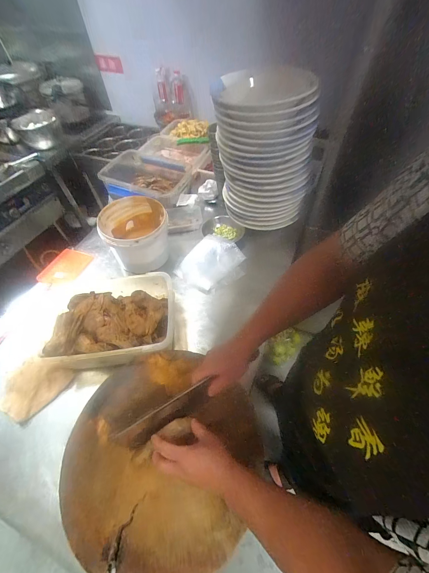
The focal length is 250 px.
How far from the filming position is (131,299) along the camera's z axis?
0.732 meters

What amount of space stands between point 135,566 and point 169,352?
36.7 centimetres

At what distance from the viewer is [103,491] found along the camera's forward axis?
18.54 inches

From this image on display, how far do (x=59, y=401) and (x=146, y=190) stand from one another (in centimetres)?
83.2

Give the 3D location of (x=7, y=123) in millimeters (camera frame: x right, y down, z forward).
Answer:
(-1061, -837, 1275)

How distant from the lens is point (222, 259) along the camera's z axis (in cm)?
88.4

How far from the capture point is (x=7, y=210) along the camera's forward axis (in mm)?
1302

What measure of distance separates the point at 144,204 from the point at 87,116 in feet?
5.565

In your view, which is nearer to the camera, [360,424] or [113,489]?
[360,424]

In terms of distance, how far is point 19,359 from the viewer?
0.741 metres

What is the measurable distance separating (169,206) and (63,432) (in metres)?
0.809

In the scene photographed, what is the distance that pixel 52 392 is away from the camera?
63.3cm

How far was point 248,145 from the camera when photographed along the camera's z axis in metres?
0.679

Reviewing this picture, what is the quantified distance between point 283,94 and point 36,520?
108.1 centimetres

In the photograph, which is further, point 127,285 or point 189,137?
point 189,137

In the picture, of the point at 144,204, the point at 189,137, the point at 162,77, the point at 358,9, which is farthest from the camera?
the point at 162,77

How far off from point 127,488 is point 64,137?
6.223 ft

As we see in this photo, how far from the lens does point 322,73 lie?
2.015ft

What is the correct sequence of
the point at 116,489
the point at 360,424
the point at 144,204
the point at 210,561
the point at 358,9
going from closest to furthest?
1. the point at 360,424
2. the point at 210,561
3. the point at 116,489
4. the point at 358,9
5. the point at 144,204

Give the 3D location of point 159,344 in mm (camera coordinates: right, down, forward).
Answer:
(-137, 144, 615)

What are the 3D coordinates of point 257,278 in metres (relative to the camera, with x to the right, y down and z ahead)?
(0.152, -0.027, 0.869)

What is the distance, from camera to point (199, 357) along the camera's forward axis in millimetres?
626

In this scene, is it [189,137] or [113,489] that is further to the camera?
[189,137]
